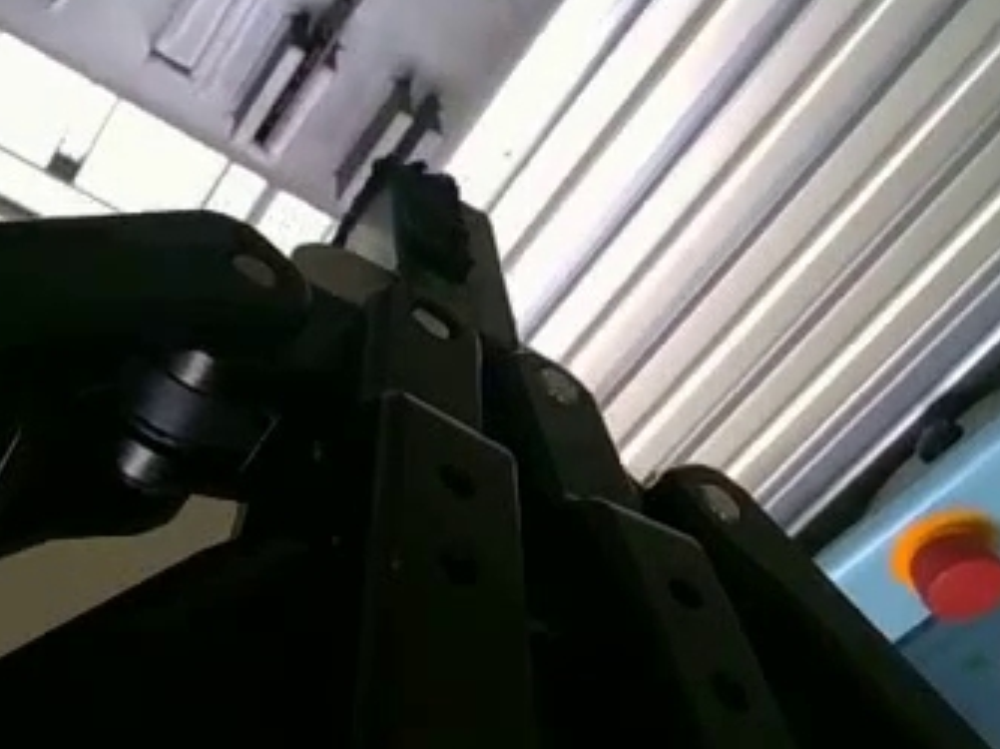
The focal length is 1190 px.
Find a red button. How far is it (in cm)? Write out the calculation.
Position in the image: (962, 579)
Opposite edges: (925, 544), (991, 610)
Size in the image = sqrt((991 - 925)^2 + (610 - 544)^2) = 93 px
True size: about 3.0 cm
Distance = focal length * true size / size in the image = 1190 * 3.0 / 93 = 38.4 cm
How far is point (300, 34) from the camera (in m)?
0.332
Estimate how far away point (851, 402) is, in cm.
42.0
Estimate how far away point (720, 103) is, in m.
0.362
